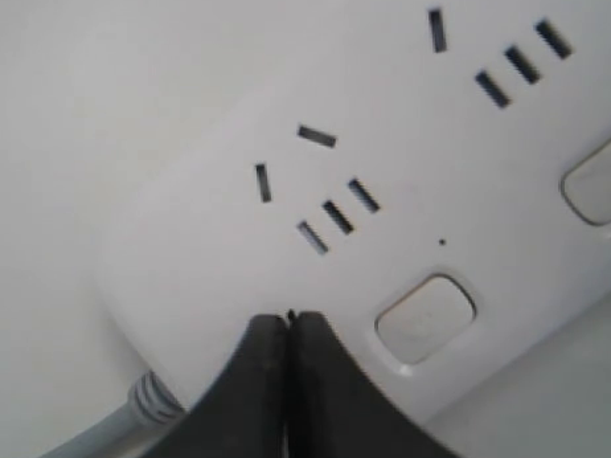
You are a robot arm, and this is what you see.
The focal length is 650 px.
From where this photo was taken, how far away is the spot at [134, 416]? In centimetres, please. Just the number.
14.8
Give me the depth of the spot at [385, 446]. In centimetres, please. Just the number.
7.4
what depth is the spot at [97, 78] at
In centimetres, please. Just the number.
14.7
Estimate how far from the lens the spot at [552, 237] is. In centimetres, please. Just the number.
11.3
